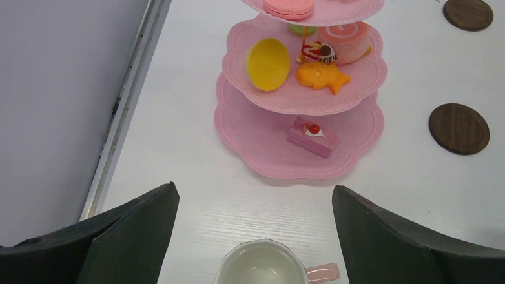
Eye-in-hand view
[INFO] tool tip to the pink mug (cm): 17
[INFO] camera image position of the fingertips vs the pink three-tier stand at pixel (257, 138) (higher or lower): lower
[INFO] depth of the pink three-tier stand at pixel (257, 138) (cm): 42
